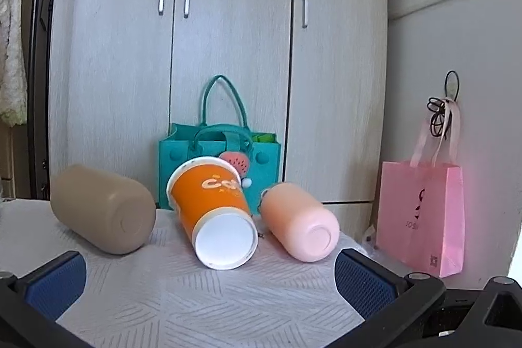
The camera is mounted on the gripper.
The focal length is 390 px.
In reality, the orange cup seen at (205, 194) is 6.5 cm wide.
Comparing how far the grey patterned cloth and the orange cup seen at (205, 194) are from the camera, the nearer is the grey patterned cloth.
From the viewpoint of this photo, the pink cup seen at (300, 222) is 36.0 cm away.
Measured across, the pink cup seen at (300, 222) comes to 5.5 cm.
